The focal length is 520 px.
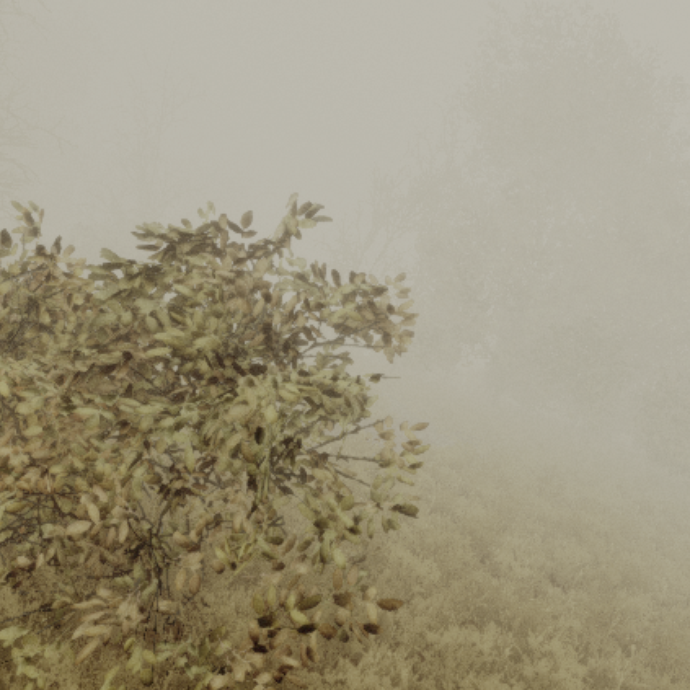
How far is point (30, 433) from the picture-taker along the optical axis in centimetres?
427

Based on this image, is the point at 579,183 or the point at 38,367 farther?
the point at 579,183

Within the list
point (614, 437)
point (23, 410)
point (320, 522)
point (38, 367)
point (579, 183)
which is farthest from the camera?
point (614, 437)

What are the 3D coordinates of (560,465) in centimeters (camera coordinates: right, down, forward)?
(658, 368, 1502)

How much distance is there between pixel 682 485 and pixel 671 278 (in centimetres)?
888

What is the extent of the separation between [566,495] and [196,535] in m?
11.1

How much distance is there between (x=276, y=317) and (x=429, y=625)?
3.86 m

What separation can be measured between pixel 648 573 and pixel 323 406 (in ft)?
25.0

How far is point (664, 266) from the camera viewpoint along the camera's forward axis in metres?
20.7

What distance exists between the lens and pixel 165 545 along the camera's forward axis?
433 centimetres

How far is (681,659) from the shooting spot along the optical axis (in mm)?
5522

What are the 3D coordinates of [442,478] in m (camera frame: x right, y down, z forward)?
(2.18, 2.94, 11.13)

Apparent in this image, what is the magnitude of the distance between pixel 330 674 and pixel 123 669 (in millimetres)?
1918

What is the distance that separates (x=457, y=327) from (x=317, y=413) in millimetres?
18916

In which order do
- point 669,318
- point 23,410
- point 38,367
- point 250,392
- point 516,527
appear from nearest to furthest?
point 250,392 → point 38,367 → point 23,410 → point 516,527 → point 669,318

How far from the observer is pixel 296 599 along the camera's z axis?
3560 mm

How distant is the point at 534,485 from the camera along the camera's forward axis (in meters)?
12.0

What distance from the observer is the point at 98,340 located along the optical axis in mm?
4363

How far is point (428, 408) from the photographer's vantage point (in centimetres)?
2154

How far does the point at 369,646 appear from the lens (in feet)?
16.2

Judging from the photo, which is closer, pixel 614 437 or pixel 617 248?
pixel 617 248

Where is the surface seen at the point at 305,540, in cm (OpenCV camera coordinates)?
(-31, 169, 453)

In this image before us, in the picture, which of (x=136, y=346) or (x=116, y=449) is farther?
(x=136, y=346)
